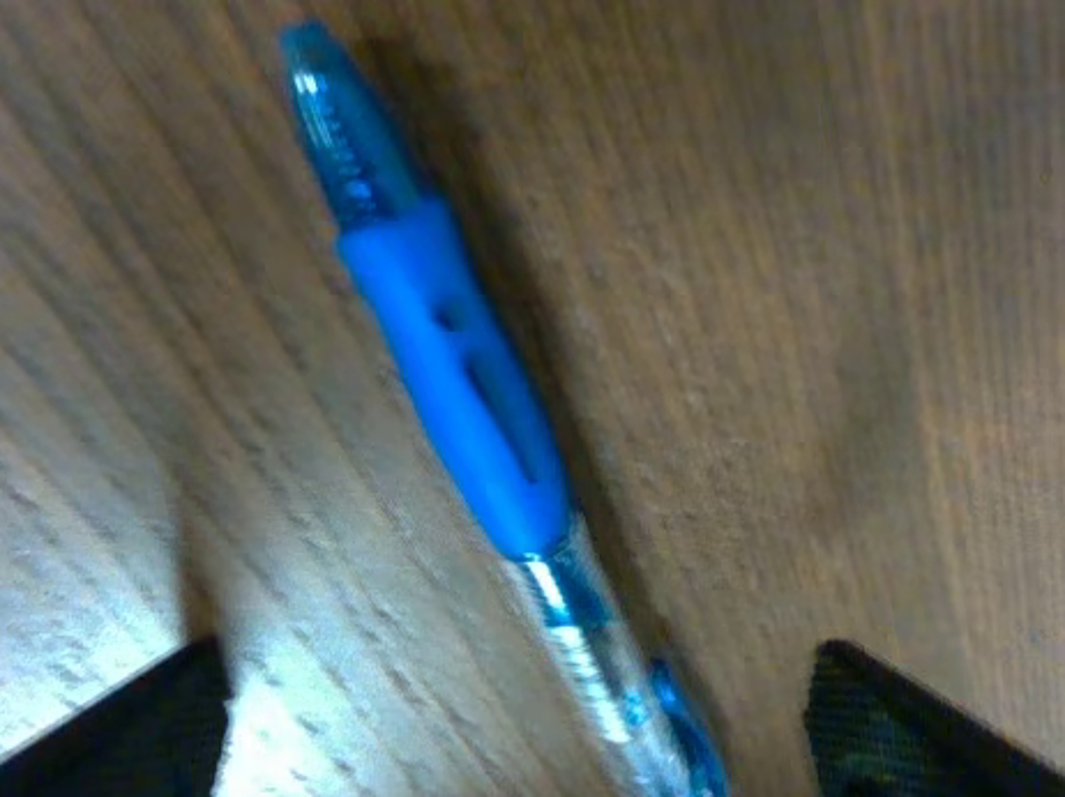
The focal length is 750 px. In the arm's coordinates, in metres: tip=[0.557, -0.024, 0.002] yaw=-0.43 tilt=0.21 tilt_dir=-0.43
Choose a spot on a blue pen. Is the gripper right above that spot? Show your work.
Blue pen: pixel (473, 399)
Going straight down, the gripper lands at: (501, 621)
Error right in the picture: about -0.004 m
Error up in the picture: about 0.040 m
Picture right, in the arm's axes = (cos(yaw), sin(yaw)) = (cos(-0.43), sin(-0.43)) = (0.909, -0.417)
Picture up, in the arm's axes = (-sin(yaw), cos(yaw)) = (0.417, 0.909)
Move = error right * picture right + error up * picture up = -0.004 * (0.909, -0.417) + 0.040 * (0.417, 0.909) = (0.013, 0.038) m
New position = tip + move = (0.557, -0.024) + (0.013, 0.038) = (0.570, 0.014) m
Length of the move = sqrt(0.013^2 + 0.038^2) = 0.040 m
Lined up (within 0.02 m)? 0.040 >= 0.02, so no
